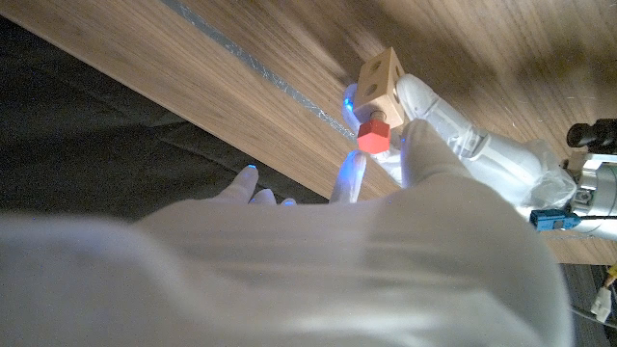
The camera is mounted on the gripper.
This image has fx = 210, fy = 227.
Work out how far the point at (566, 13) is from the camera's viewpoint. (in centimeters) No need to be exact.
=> Approx. 18 centimeters.
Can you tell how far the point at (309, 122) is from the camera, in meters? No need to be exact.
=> Approx. 0.38 meters.
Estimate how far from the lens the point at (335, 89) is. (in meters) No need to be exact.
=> Approx. 0.30 meters.
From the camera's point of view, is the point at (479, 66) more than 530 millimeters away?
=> No.
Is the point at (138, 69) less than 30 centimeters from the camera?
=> No.
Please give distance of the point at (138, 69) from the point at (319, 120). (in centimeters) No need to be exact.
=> Approx. 32 centimeters.
